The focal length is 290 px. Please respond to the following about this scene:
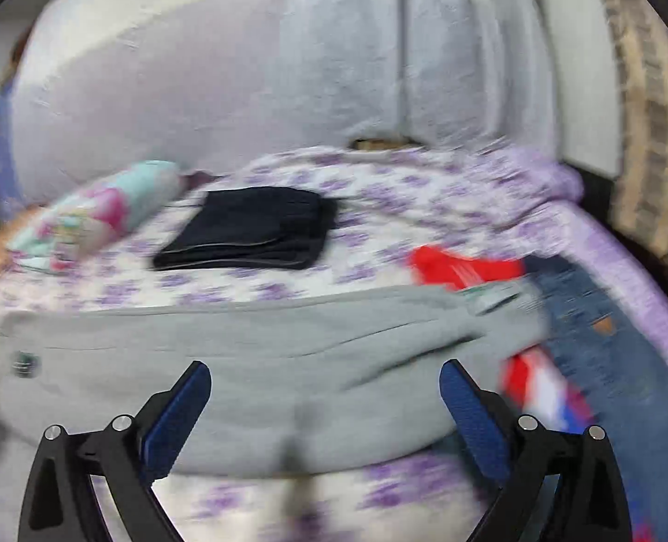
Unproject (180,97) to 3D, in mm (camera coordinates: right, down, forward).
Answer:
(-416, -485, 594)

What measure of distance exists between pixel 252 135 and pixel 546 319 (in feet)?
2.299

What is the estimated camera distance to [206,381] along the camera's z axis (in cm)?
9.5

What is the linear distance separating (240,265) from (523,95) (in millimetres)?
785

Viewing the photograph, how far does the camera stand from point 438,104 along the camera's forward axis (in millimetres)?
538

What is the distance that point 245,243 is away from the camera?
360mm

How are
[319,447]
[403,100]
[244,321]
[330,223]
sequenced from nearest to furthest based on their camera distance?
1. [319,447]
2. [244,321]
3. [330,223]
4. [403,100]

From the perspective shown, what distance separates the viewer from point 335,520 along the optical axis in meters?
0.103

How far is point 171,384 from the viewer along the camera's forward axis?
0.184 m

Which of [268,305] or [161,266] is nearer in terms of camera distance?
[268,305]

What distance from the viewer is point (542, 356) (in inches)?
6.32

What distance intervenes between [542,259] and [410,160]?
0.378m

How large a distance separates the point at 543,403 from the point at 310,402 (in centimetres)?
15.5

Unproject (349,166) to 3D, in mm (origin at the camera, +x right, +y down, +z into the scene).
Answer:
(31, -209, 543)

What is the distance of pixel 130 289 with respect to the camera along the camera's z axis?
1.031 ft

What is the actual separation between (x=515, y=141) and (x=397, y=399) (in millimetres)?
674

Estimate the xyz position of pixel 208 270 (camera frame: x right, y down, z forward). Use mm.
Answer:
(-162, -2, 347)

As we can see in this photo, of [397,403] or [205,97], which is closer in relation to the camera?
[397,403]

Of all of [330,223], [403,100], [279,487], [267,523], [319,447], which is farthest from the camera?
[403,100]

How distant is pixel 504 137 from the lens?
542 mm

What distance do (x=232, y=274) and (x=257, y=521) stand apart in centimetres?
27.9

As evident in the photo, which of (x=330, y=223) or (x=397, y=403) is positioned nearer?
(x=397, y=403)

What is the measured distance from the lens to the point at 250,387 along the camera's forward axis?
0.616 feet
